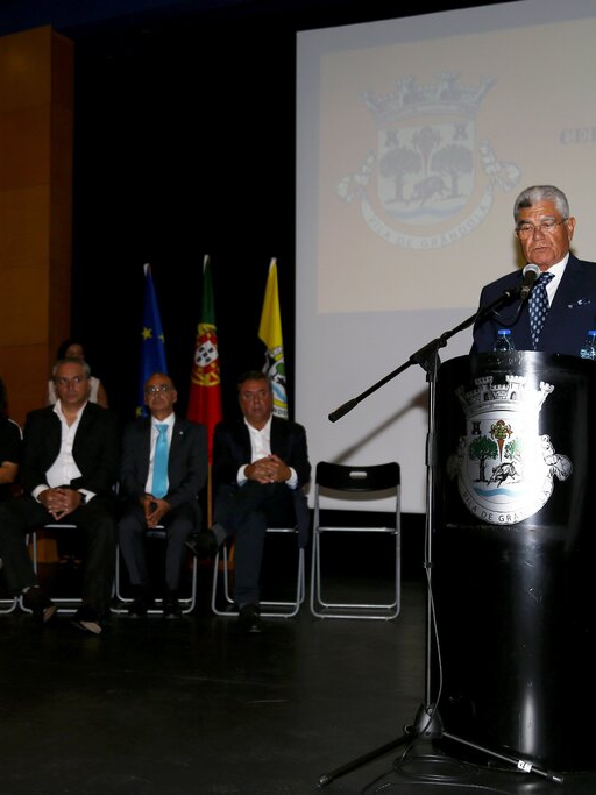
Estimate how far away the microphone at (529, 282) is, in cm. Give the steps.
Edge pixels: (537, 265), (521, 297)
Real size across the view ≈ 8.0 cm
Apparent size = √((537 - 521)² + (297 - 265)²) = 36 px
Focal length ≈ 920 px
Distance from the camera = focal length × real size / apparent size = 920 × 8.0 / 36 = 204.4 cm
